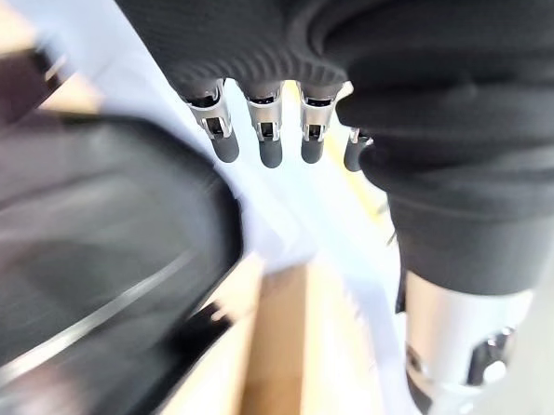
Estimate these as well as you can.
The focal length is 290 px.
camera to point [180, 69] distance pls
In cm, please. 9
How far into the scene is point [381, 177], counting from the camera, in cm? 7
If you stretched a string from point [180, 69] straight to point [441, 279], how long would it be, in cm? 9
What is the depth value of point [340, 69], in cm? 6
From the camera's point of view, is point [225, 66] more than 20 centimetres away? no
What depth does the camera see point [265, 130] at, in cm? 16
